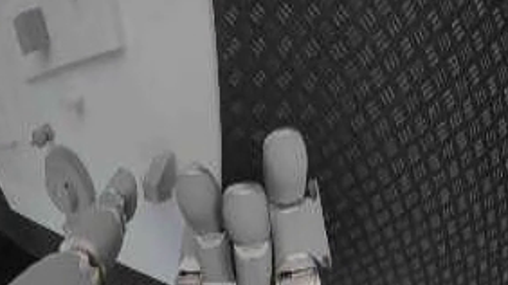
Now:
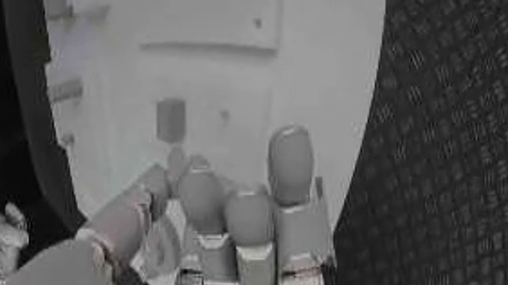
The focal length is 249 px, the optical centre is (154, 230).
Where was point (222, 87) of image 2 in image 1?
out of view
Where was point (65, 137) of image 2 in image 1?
out of view
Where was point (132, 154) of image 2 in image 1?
[24, 105]
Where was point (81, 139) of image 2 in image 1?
out of view
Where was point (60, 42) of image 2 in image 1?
out of view
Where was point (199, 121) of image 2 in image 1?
[55, 19]
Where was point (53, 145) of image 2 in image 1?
out of view
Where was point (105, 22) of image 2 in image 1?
out of view
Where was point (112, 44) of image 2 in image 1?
out of view
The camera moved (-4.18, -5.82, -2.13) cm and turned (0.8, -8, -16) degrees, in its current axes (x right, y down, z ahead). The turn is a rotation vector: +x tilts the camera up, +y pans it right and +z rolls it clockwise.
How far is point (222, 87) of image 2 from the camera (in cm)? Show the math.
Same point in image 1: out of view, so can't triangulate
Depth ≈ 13.4 cm
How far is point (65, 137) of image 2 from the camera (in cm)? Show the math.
Same point in image 1: out of view, so can't triangulate
Depth ≈ 31.8 cm
